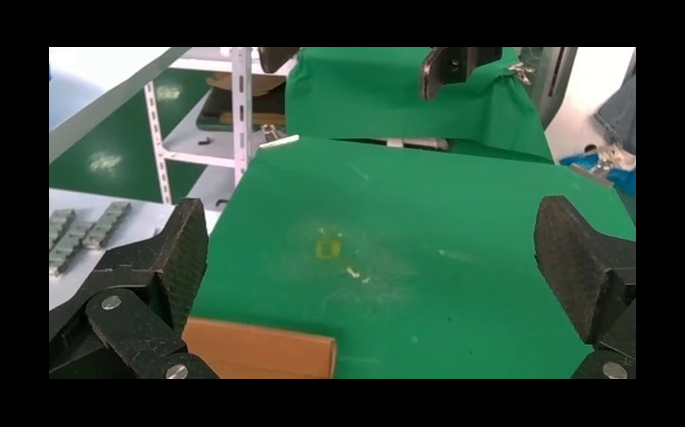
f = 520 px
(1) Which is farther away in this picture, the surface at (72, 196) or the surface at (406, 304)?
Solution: the surface at (72, 196)
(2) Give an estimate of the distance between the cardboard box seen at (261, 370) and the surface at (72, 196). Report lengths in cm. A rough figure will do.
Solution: approx. 61 cm
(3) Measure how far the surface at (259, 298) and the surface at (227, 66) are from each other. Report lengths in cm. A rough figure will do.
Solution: approx. 107 cm
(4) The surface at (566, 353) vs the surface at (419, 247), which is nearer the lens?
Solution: the surface at (566, 353)
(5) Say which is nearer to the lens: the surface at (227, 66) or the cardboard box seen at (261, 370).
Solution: the cardboard box seen at (261, 370)
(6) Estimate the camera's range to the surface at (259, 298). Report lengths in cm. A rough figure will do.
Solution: approx. 63 cm
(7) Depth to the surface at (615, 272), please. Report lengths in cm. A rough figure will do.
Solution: approx. 12 cm
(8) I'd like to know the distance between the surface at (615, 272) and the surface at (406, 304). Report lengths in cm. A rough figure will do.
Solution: approx. 53 cm
